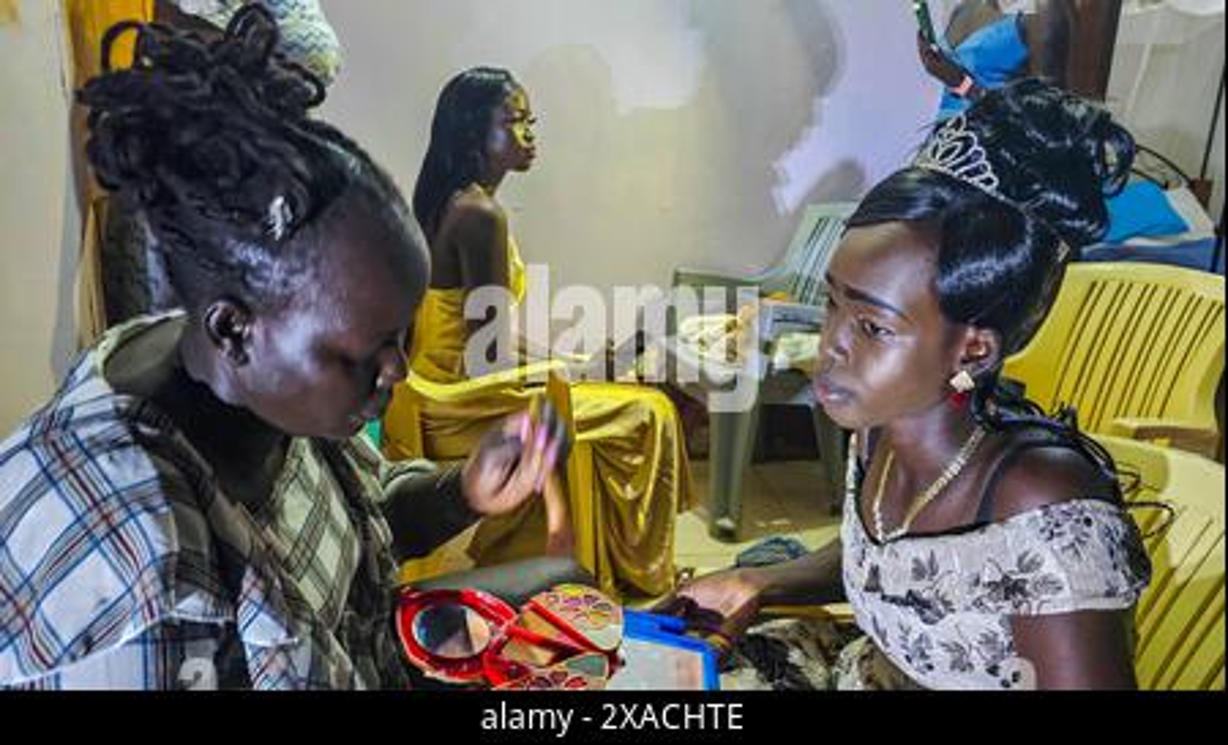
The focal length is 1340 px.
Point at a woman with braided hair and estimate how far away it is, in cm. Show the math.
Location: (951, 440)
Edge pixels: (912, 686), (1016, 85)
Apparent size = sqrt((1016 - 912)**2 + (686 - 85)**2) = 610 px
Physical size ~ 53.8 cm
Distance from the camera = focal length * physical size / apparent size = 1340 * 53.8 / 610 = 118.2 cm
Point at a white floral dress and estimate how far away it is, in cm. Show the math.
Location: (959, 596)
Edge pixels: (724, 678), (1139, 541)
Apparent size = sqrt((1139 - 724)**2 + (678 - 541)**2) = 437 px
Physical size ~ 39.3 cm
Distance from the camera = focal length * physical size / apparent size = 1340 * 39.3 / 437 = 120.5 cm
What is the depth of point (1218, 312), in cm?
120.6
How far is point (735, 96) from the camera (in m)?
1.25
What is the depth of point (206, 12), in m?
1.16
